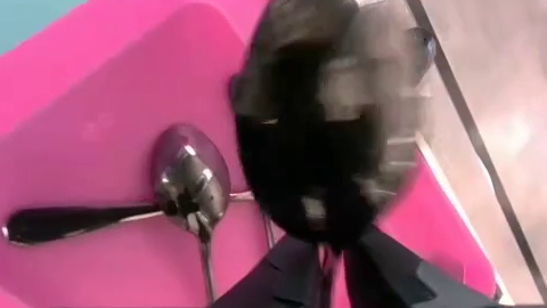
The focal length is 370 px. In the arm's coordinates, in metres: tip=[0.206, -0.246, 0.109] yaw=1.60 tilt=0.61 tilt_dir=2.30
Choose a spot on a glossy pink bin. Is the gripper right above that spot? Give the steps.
Glossy pink bin: at (56, 116)
Where the gripper would land: (227, 209)
Offset right in the image ≈ -0.080 m
Offset up in the image ≈ 0.044 m
Image right, in the arm's axes = (cos(yaw), sin(yaw)) = (cos(1.60), sin(1.60)) = (-0.029, 1.000)
Image up, in the arm's axes = (-sin(yaw), cos(yaw)) = (-1.000, -0.029)
Move = offset right × image right + offset up × image up = -0.080 × (-0.029, 1.000) + 0.044 × (-1.000, -0.029) = (-0.042, -0.081) m
New position = tip + move = (0.206, -0.246) + (-0.042, -0.081) = (0.164, -0.327) m
Distance to move = √((-0.042)² + (-0.081)²) = 0.091 m
Lined up (within 0.02 m)? 0.091 ≥ 0.02, so no
